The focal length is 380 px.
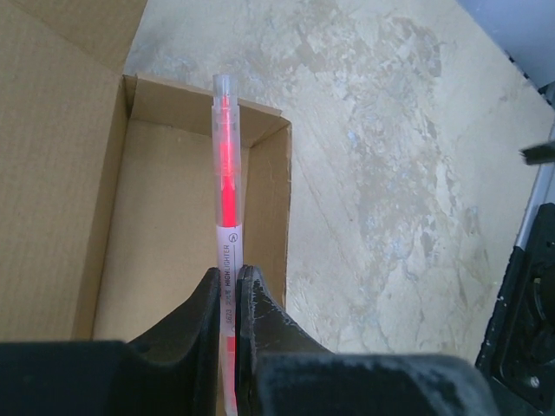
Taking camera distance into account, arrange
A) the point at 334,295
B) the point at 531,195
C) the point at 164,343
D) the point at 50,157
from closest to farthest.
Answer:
1. the point at 164,343
2. the point at 50,157
3. the point at 334,295
4. the point at 531,195

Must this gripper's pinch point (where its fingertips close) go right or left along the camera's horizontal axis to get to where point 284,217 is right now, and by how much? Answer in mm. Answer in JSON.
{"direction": "right", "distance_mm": 20}

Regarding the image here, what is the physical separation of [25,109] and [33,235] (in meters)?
0.05

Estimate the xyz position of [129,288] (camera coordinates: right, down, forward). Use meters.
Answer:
(-0.090, 0.048, 0.220)

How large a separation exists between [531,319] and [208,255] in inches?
12.29

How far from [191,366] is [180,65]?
24.3 cm

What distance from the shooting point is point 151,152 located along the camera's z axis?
0.24m

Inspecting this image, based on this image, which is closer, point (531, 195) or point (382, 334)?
point (382, 334)

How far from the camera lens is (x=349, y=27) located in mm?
350

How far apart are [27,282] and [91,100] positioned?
0.09 meters

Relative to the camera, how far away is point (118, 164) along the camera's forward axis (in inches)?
8.83

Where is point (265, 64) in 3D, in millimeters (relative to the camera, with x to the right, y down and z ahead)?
(-10, -115, 300)

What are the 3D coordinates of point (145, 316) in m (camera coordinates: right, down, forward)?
(-0.080, 0.066, 0.221)

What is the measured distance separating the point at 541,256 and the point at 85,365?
17.80 inches

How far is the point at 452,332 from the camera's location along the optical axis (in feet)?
1.09

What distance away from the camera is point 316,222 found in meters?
0.29

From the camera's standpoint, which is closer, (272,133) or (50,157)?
(50,157)

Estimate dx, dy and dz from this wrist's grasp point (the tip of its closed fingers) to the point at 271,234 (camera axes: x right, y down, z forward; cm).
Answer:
(1.2, -0.9, 8.6)

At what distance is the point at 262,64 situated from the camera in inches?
11.77

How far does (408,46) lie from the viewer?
0.38 metres

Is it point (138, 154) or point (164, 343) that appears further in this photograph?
point (138, 154)

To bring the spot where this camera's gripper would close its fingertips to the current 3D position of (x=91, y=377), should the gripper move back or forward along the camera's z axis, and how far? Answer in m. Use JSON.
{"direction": "back", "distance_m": 0.111}

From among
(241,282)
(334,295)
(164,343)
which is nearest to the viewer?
(164,343)

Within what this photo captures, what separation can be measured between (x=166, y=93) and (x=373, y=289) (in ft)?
0.70

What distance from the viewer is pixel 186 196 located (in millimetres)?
248

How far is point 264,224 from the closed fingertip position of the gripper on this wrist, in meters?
0.10

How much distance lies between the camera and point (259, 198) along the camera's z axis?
253mm
